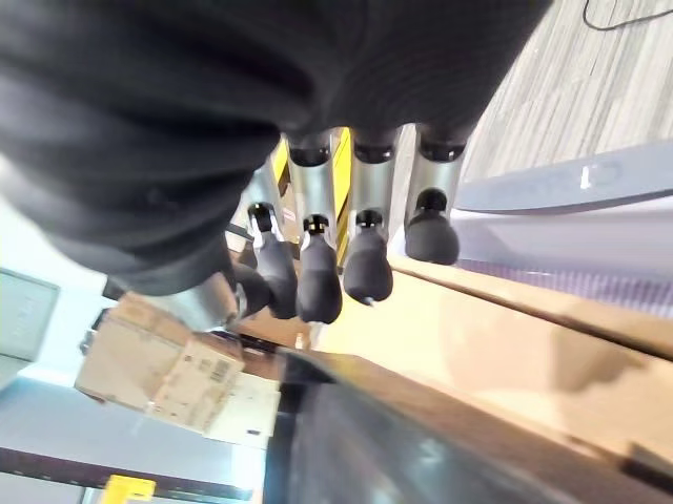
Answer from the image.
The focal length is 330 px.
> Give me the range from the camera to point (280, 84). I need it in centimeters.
It's roughly 6.4 cm from the lens.
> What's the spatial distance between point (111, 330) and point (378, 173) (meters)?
Best guess: 1.581 m.
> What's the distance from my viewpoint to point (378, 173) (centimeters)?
It's about 12.9 cm away.
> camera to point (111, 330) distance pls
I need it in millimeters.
Roughly 1391 mm.
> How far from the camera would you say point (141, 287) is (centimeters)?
Estimated at 9.8 cm.
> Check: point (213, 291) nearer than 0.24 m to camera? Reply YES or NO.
YES
